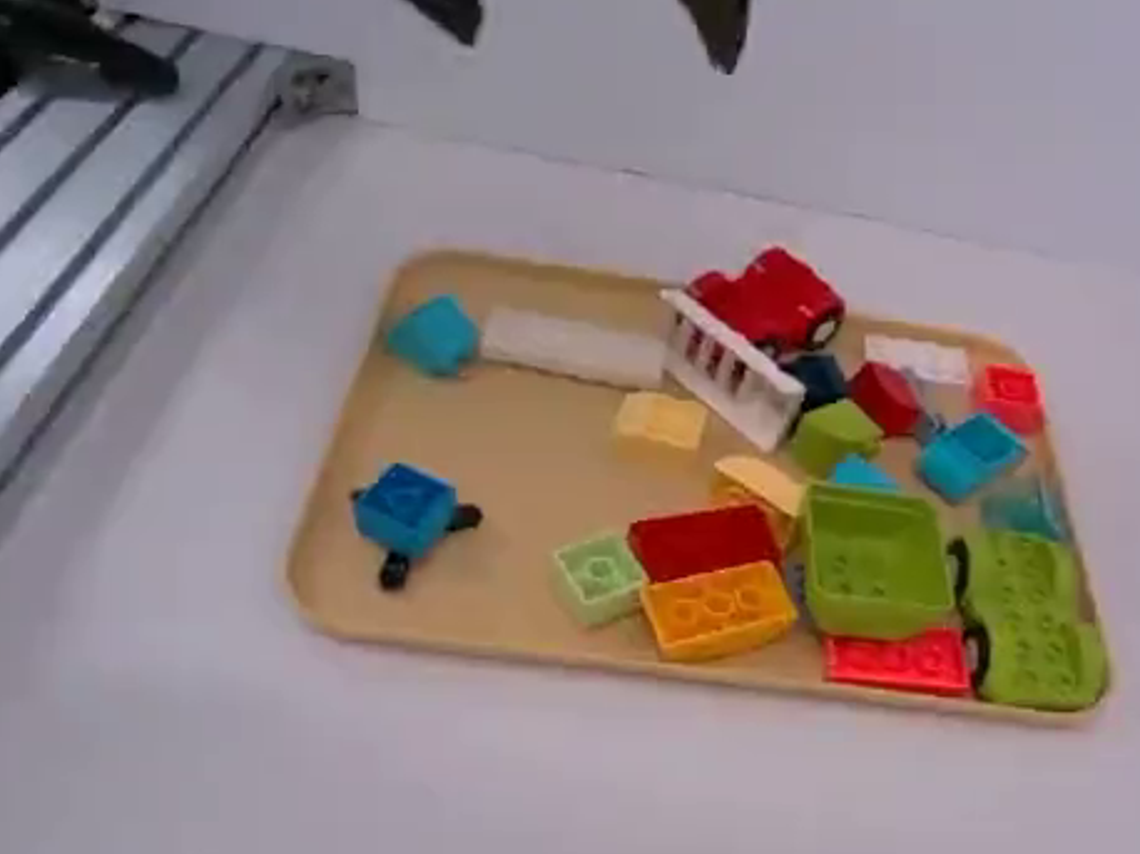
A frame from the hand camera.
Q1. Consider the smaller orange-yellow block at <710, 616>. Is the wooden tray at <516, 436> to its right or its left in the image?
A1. Left.

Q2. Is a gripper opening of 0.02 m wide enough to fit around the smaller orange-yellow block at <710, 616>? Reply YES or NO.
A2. NO.

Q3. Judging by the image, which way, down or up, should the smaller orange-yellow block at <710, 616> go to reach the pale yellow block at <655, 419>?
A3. Up.

